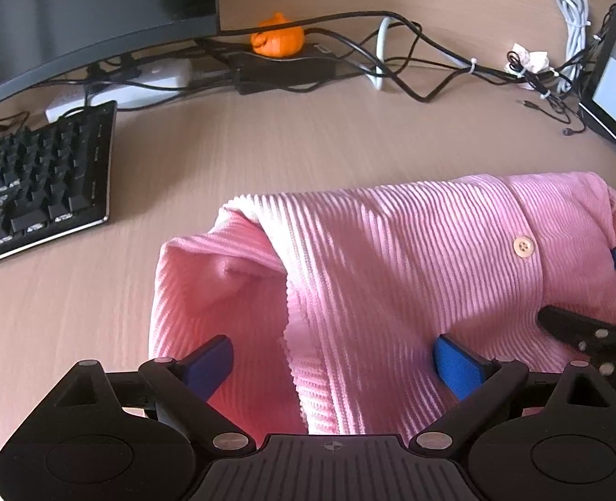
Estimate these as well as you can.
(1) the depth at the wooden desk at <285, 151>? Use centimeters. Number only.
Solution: 26.9
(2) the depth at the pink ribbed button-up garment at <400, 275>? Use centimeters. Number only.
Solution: 14.9
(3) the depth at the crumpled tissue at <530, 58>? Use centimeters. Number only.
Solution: 36.3
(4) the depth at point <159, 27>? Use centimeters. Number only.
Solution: 21.2
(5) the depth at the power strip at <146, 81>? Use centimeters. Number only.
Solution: 30.8
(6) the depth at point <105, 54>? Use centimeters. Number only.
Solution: 21.5
